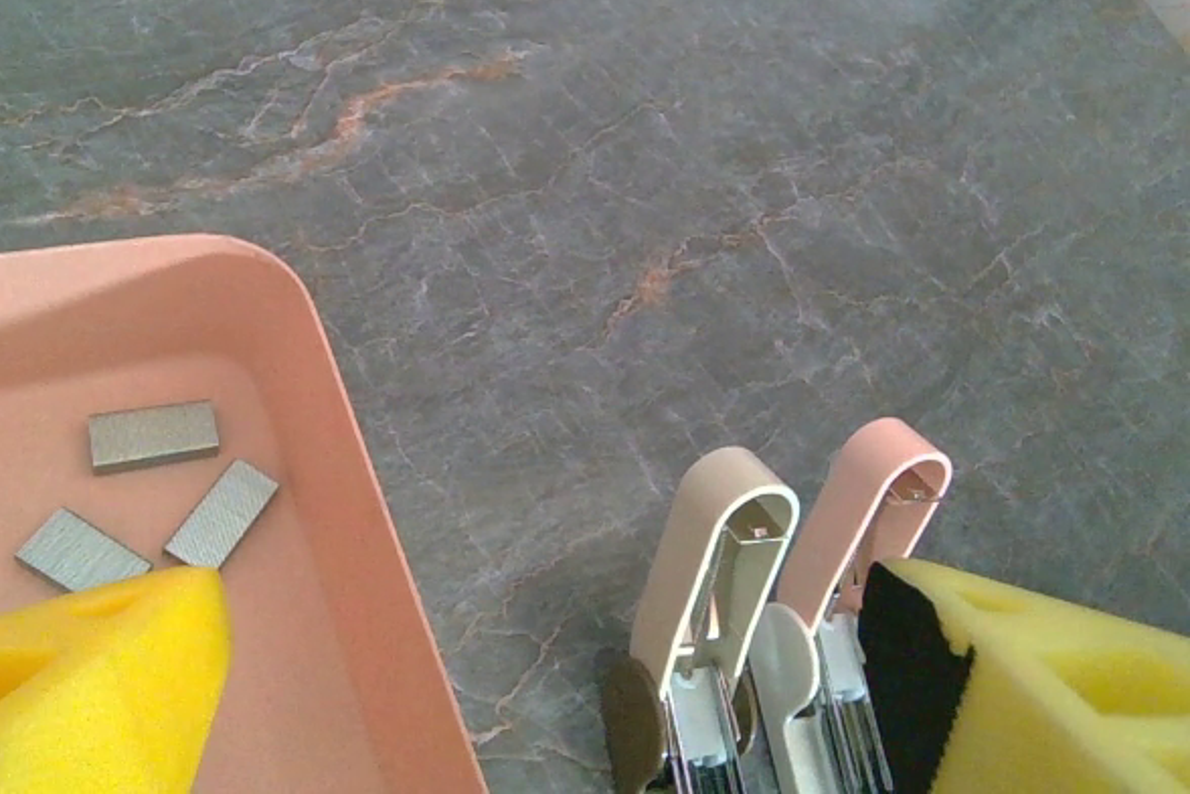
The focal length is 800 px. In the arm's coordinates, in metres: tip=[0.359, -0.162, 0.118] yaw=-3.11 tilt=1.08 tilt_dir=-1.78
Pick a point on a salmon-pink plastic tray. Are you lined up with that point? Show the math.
Salmon-pink plastic tray: pixel (27, 343)
Going straight down, the gripper lands at: (380, 693)
Error right in the image ≈ -0.083 m
Error up in the image ≈ 0.066 m
Image right, in the arm's axes = (cos(yaw), sin(yaw)) = (cos(-3.11), sin(-3.11)) = (-1.000, -0.032)
Image up, in the arm's axes = (-sin(yaw), cos(yaw)) = (0.032, -1.000)
Move = error right · image right + error up · image up = -0.083 · (-1.000, -0.032) + 0.066 · (0.032, -1.000) = (0.085, -0.063) m
New position = tip + move = (0.359, -0.162) + (0.085, -0.063) = (0.444, -0.225) m
Distance to move = √(0.085² + (-0.063)²) = 0.106 m
Lined up (within 0.02 m)? 0.106 ≥ 0.02, so no
